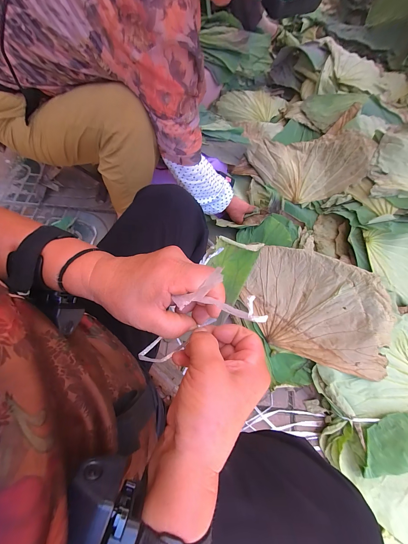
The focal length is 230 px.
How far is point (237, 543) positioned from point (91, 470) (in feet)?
0.726

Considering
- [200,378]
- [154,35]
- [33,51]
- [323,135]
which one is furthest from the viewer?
[323,135]

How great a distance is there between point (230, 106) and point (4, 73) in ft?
2.819

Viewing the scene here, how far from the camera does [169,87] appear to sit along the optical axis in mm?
416

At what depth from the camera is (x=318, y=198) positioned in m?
0.795

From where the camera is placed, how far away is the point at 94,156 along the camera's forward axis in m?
0.567

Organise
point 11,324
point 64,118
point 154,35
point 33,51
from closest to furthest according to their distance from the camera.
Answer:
point 11,324
point 154,35
point 33,51
point 64,118

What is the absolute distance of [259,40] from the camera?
49.79 inches

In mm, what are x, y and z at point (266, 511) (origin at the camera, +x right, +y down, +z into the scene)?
(70, 269, 267)

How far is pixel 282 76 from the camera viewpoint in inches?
43.16

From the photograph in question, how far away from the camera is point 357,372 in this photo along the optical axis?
592mm

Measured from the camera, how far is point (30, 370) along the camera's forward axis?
136 mm

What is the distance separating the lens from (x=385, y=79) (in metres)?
1.178

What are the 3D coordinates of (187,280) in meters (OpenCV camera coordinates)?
(-0.013, 0.007, 0.182)

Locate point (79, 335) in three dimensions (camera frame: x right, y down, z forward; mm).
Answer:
(-137, 70, 257)

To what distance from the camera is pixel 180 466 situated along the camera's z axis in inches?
6.01

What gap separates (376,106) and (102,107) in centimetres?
98.9

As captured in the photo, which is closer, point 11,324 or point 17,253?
point 11,324

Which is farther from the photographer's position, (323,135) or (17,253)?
(323,135)

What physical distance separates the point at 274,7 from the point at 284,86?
2.935 feet

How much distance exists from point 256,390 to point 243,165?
33.74 inches

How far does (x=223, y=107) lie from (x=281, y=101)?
0.266 meters
